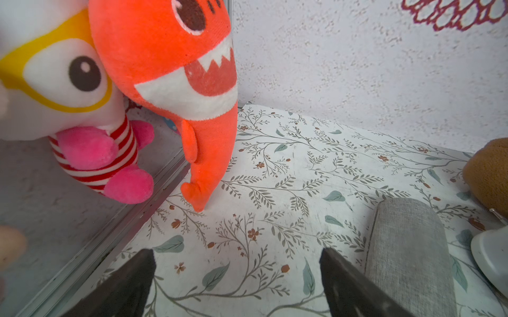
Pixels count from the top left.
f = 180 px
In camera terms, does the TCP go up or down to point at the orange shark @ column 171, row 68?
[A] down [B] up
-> B
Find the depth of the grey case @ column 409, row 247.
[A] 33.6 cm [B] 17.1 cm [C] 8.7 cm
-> B
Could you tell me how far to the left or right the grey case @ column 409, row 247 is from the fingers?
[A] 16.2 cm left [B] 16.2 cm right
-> B
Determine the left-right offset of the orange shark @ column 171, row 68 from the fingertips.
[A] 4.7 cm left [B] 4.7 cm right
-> A
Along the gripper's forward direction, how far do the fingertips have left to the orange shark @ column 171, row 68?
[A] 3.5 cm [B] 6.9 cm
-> B
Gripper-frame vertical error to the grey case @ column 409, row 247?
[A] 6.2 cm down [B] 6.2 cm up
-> A
